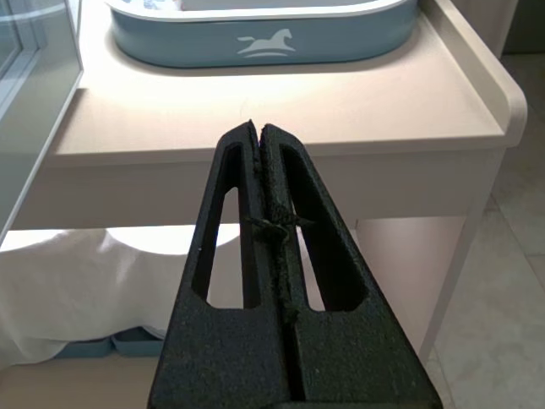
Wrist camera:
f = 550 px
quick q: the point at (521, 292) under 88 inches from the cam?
yes

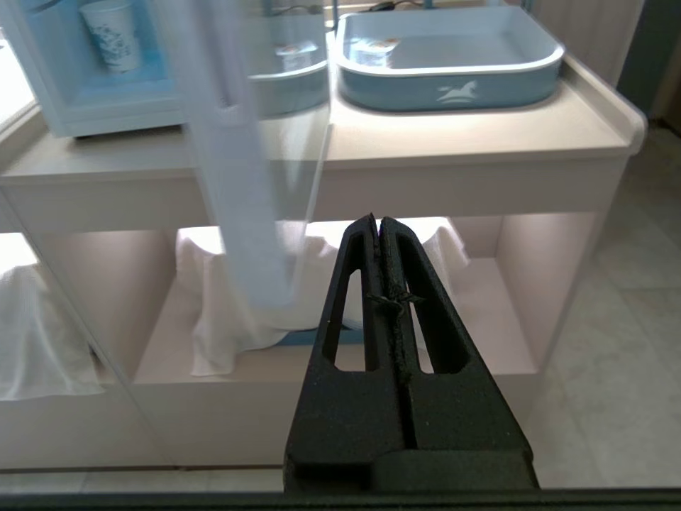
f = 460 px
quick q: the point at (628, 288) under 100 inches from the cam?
yes

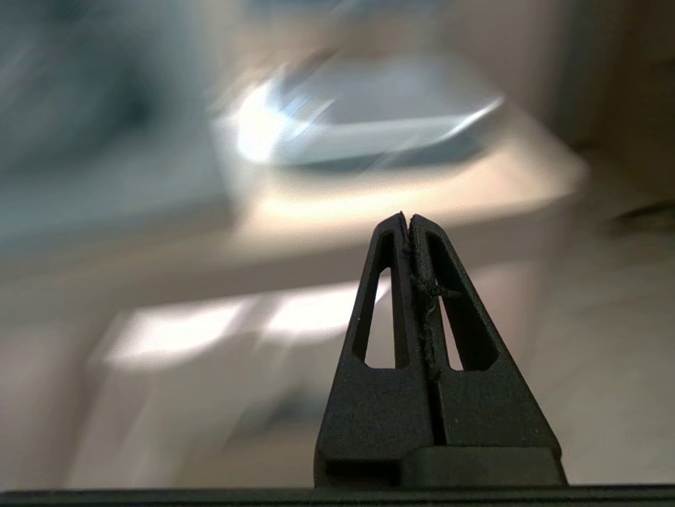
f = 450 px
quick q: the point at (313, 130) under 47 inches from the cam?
yes

